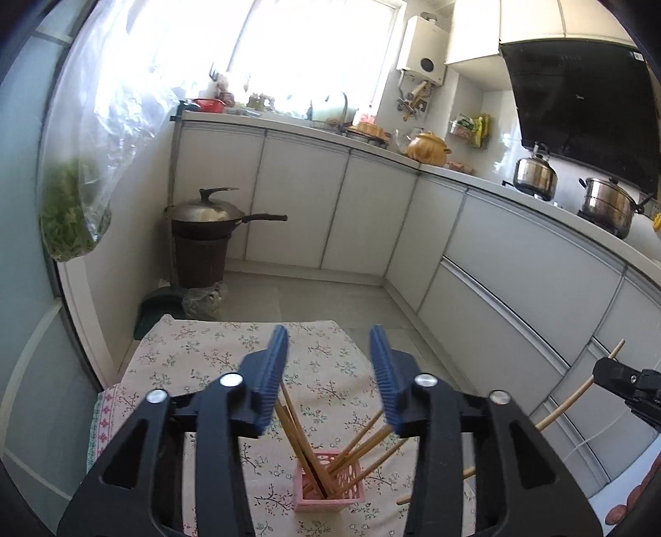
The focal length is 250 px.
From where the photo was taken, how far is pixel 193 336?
18.87 inches

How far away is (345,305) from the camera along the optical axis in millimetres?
1275

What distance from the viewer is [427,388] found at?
7.2 cm

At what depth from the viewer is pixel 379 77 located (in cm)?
145.2

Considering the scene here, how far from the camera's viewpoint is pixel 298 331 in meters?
0.592

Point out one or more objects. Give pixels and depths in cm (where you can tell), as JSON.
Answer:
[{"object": "pink slotted holder", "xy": [329, 481]}, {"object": "floral tablecloth", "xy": [198, 364], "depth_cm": 42.3}, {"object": "dark bin", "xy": [207, 231], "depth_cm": 82.7}]

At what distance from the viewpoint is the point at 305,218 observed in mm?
1219

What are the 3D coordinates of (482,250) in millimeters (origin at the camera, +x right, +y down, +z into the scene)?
(569, -72, 831)

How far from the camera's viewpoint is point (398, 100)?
1492 mm

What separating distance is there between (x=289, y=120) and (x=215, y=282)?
3.721 feet

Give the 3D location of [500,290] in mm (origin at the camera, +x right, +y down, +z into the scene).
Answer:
(583, 69, 736)

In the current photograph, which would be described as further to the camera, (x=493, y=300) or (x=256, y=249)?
(x=256, y=249)

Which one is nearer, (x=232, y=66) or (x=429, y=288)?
(x=429, y=288)

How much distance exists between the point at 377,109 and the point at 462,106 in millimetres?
607

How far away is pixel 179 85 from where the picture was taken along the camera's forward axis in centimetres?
66.8

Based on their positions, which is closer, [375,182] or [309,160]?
[309,160]

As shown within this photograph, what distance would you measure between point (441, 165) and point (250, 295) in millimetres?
1161

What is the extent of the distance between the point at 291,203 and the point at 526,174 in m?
1.095
